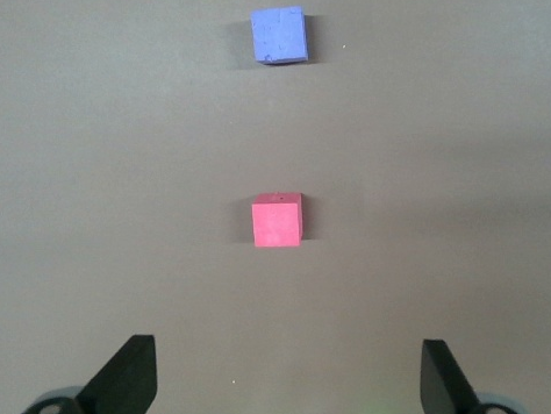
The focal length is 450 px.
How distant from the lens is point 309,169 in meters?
0.632

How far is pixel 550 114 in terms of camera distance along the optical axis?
57.0 centimetres

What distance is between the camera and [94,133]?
65.9cm

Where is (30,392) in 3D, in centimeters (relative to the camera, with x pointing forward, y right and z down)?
(78.3, -39.9, 30.4)

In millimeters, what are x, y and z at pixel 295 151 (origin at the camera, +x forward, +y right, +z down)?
(628, 29, -77)

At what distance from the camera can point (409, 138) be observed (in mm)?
603

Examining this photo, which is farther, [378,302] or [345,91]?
[378,302]

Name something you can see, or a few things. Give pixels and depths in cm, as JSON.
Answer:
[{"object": "purple cube", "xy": [280, 34], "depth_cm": 53.6}, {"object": "red-pink cube", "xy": [277, 220], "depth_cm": 59.6}]

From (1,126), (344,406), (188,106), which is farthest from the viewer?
(344,406)

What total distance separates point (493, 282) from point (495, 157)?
0.185 m

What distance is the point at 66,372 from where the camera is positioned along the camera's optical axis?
30.14 inches

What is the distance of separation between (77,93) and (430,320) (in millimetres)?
606

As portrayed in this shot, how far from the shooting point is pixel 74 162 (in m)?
0.673

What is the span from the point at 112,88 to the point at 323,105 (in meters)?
0.294

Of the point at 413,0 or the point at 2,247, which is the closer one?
the point at 413,0

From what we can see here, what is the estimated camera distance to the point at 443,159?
604 millimetres

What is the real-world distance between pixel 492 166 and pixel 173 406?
2.037 feet

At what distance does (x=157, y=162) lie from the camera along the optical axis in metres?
0.658
